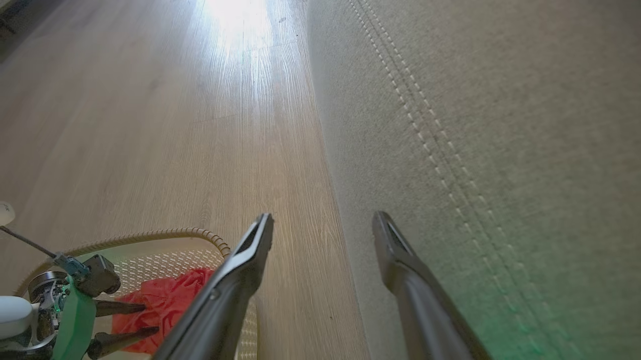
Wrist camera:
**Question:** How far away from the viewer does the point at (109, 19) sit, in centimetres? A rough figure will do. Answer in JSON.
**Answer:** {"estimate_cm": 110}

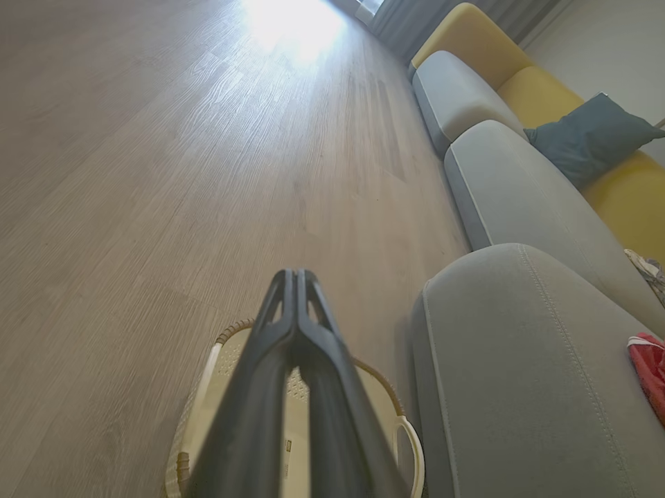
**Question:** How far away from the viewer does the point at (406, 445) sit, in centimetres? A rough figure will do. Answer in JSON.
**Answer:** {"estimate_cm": 47}

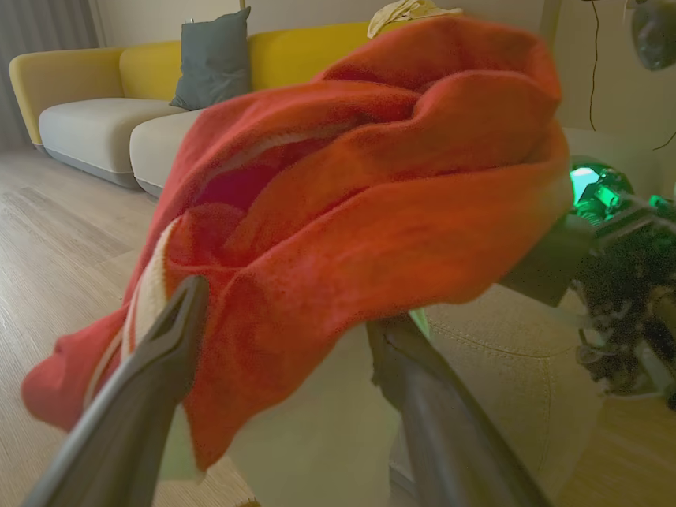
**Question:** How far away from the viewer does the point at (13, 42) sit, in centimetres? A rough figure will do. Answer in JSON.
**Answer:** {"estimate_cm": 248}

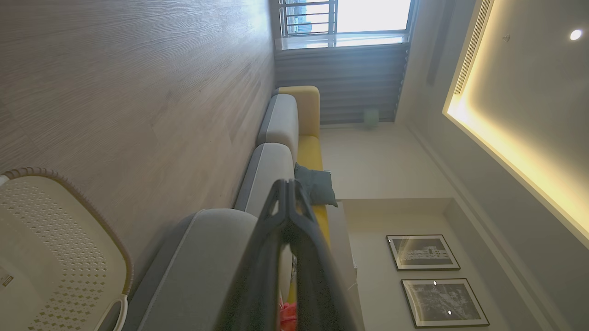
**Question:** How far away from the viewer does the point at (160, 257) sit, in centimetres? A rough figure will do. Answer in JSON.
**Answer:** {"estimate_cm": 63}

